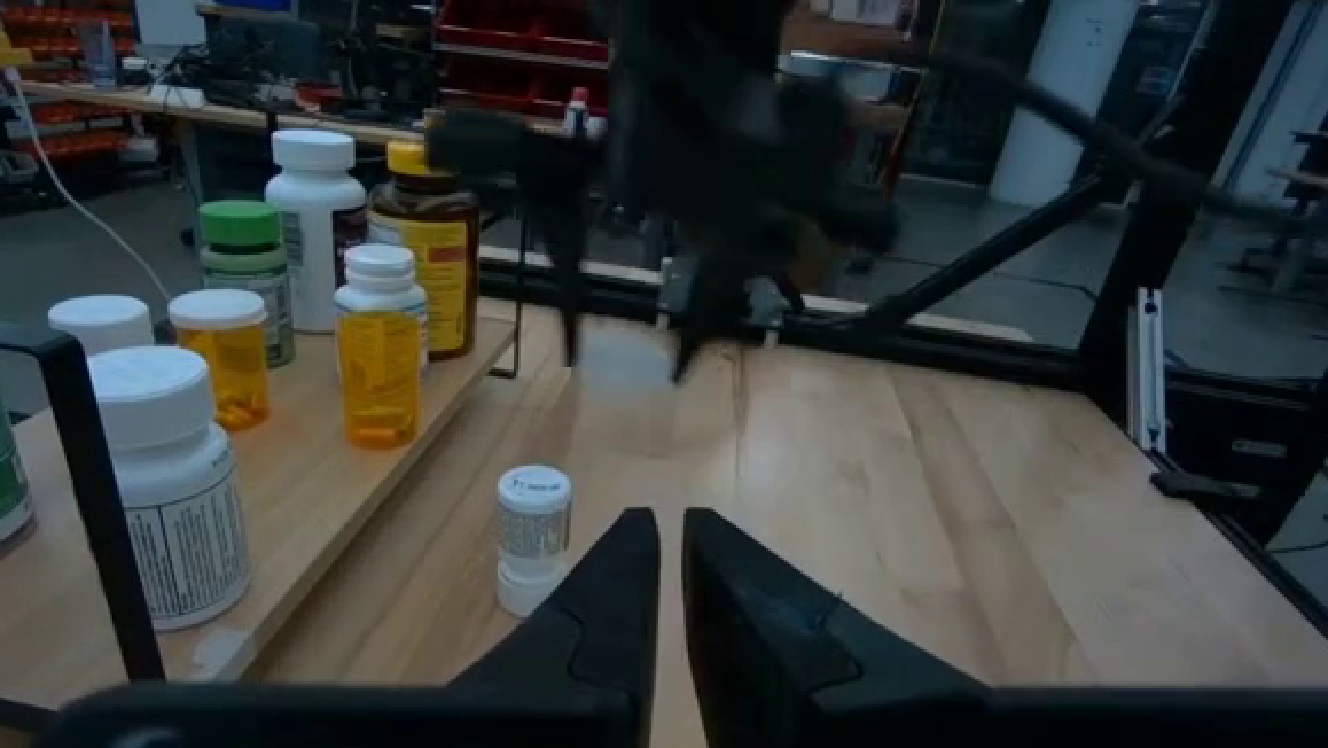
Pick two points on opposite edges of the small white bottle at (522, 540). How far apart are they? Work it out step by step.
Actual span ≈ 3.2 cm
Endpoints: (498, 540), (567, 540)
Span in the image = 567 - 498 = 69 px
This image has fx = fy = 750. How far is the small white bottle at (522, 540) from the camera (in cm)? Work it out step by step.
Depth = focal length · actual span / span in the image = 750 · 3.2 / 69 = 34.8 cm
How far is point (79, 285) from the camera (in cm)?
277.0
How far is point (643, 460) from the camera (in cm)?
51.1
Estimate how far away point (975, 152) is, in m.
4.531
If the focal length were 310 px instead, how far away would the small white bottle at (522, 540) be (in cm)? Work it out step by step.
Depth = focal length · actual span / span in the image = 310 · 3.2 / 69 = 14.4 cm
